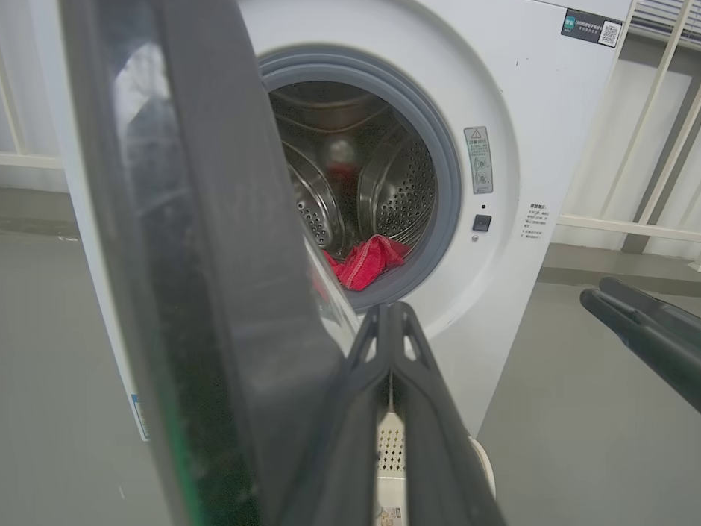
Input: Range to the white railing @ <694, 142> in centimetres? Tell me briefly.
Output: 131.6 centimeters or so.
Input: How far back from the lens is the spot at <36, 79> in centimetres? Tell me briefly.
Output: About 122.4 centimeters.
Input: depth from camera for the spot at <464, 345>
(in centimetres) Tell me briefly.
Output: The camera is 54.4 centimeters from the spot at <464, 345>.
